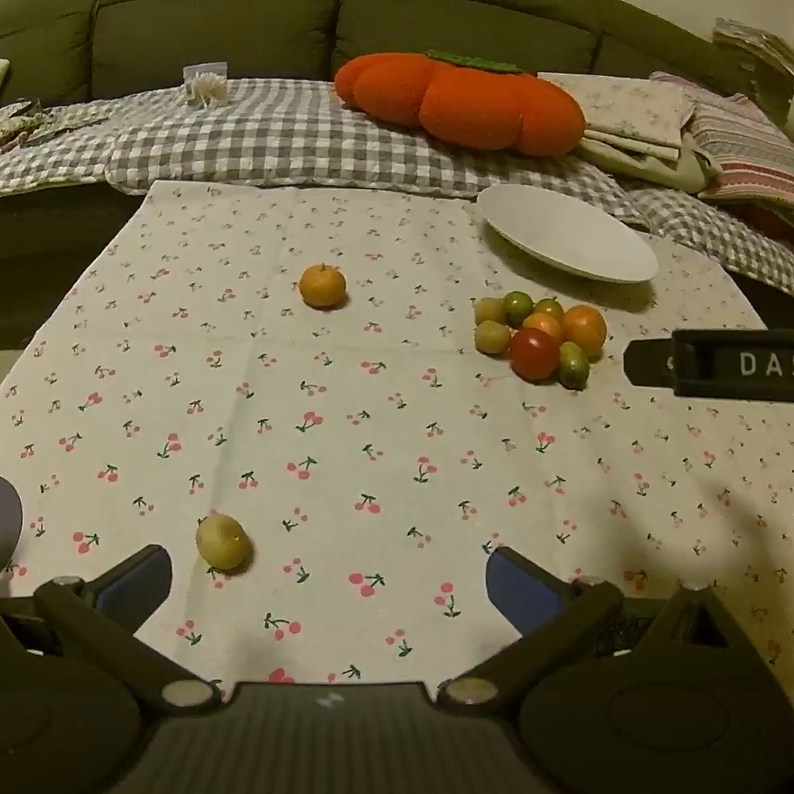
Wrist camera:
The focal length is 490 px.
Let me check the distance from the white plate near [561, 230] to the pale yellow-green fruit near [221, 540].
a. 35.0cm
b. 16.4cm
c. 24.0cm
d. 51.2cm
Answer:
d. 51.2cm
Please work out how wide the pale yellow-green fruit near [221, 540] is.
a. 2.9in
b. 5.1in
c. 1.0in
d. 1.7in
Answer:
c. 1.0in
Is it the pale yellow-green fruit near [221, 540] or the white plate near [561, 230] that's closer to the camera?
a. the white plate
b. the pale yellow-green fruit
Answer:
b. the pale yellow-green fruit
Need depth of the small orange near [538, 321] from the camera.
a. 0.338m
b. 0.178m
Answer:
a. 0.338m
